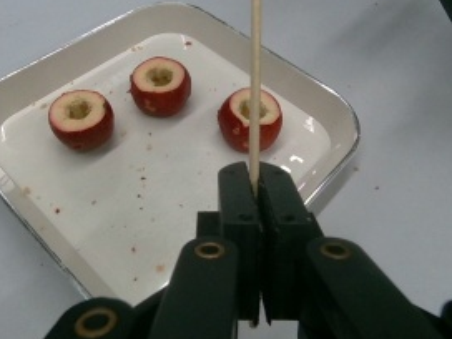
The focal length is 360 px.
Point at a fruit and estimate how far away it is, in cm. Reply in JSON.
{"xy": [160, 78], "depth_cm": 19.0}
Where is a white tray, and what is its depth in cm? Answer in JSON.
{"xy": [105, 201], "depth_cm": 16.2}
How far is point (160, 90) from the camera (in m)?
0.175
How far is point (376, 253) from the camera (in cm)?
16.0
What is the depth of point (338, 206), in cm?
17.2
